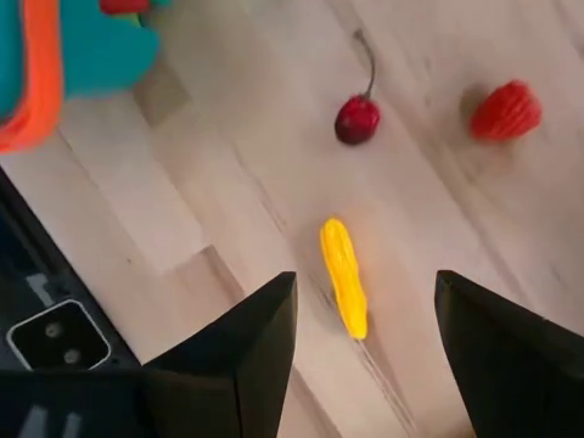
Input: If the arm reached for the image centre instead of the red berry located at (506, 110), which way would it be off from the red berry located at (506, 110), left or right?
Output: left
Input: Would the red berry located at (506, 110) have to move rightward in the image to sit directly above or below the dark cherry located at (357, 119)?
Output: no
